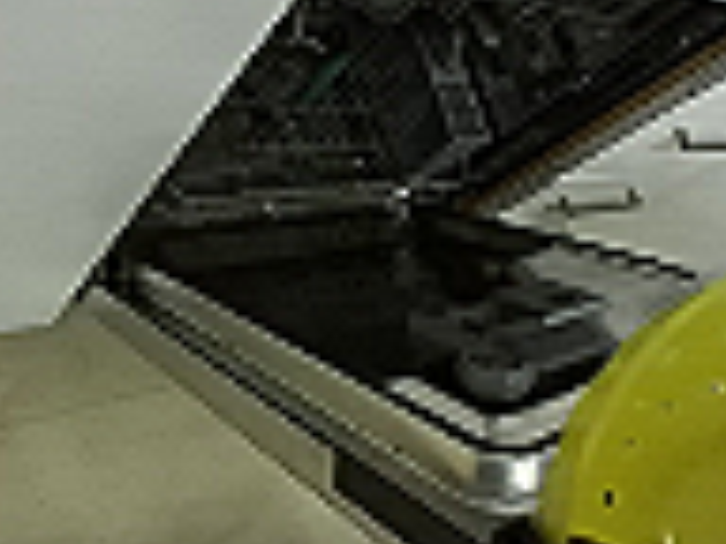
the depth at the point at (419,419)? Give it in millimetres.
roughly 427 millimetres
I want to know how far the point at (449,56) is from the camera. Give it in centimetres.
roughly 98.9 centimetres
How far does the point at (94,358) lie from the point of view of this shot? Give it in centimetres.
roughly 103.1 centimetres
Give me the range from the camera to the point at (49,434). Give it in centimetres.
roughly 96.5 centimetres
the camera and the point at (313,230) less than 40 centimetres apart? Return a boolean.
false
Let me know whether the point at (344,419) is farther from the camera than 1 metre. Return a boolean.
false
